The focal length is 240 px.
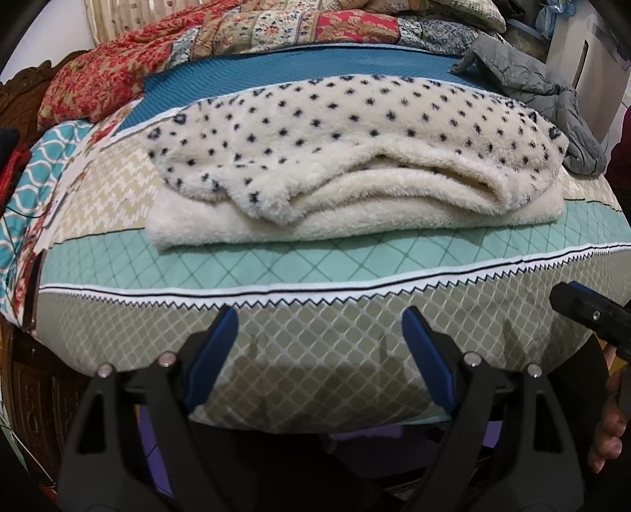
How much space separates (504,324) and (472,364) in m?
0.13

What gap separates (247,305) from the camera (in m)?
0.18

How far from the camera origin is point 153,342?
15.8cm

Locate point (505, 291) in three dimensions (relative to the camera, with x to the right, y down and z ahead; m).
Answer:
(0.156, 0.035, 0.158)

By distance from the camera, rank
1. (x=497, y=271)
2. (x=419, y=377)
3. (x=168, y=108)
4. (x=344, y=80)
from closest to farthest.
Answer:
(x=419, y=377) < (x=497, y=271) < (x=344, y=80) < (x=168, y=108)

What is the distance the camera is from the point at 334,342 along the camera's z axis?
16.0 centimetres

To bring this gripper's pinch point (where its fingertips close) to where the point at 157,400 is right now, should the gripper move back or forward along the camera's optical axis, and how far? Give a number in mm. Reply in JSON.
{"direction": "back", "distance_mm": 81}

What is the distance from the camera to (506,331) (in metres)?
0.15

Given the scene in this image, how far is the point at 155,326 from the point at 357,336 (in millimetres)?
166

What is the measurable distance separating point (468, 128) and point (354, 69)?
0.35 metres

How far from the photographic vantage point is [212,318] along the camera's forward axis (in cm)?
17.3

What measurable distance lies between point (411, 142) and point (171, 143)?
0.21m

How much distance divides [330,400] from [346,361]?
3.0cm

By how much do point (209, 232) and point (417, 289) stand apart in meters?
0.17

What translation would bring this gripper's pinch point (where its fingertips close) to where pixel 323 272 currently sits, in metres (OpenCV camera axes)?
(0.004, -0.017, 0.058)

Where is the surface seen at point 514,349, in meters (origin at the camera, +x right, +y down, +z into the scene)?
(0.160, 0.082, 0.139)

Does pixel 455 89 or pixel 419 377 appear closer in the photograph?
pixel 419 377

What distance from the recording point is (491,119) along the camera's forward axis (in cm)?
18.3

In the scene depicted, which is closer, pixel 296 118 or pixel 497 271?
pixel 497 271

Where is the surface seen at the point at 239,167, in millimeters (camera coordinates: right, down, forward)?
(-62, -63, 175)

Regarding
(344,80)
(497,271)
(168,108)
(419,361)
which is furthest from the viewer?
(168,108)

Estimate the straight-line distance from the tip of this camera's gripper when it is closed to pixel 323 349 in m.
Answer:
0.04

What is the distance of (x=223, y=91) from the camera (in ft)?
1.33

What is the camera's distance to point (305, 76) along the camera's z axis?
40.3 centimetres

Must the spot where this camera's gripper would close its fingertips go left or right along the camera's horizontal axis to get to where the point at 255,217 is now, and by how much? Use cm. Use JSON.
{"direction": "left", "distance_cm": 4.4}

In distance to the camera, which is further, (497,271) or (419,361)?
(497,271)

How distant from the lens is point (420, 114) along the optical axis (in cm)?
18.2
